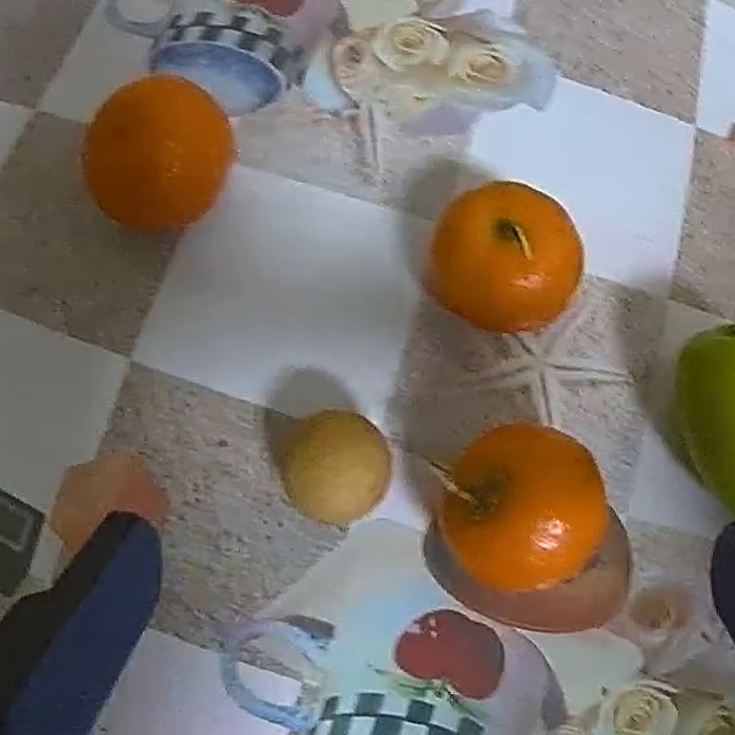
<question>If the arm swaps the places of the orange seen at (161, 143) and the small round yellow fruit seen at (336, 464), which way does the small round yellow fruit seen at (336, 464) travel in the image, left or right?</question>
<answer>Left</answer>
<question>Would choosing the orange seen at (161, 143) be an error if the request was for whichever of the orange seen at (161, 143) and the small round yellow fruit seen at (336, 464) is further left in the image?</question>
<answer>No</answer>
